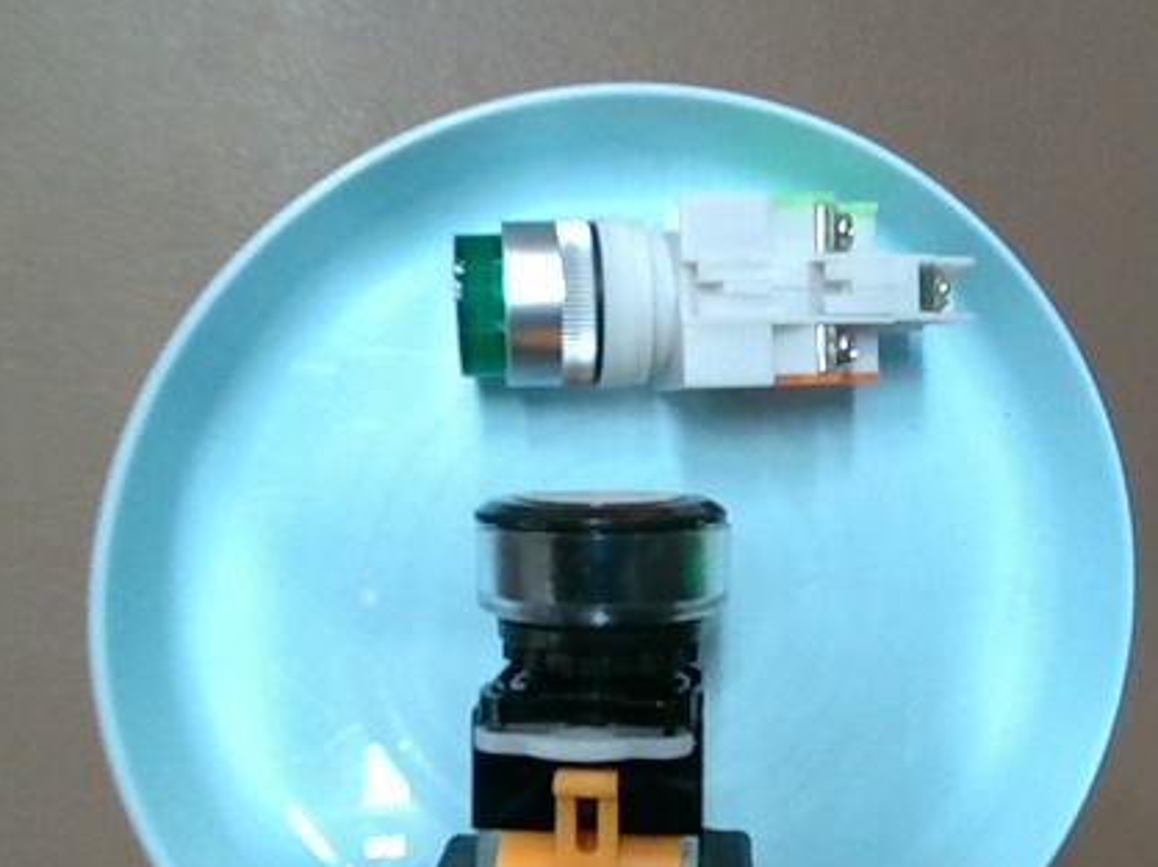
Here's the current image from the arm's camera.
How long is the white-and-green component at (699,306), measured along its longest visible side, in cm? -> 7.9
Could you tell me the width of the white-and-green component at (699,306), in cm? -> 3.0
Depth of the orange switch at (591,729) from the viewer, in cm? -> 13.8
From where this photo was taken, how far away is the white-and-green component at (699,306), in cm? -> 16.6
Report the point-to-point distance between the orange switch at (591,729) and the white-and-green component at (699,306). Measure in cm. -> 6.7
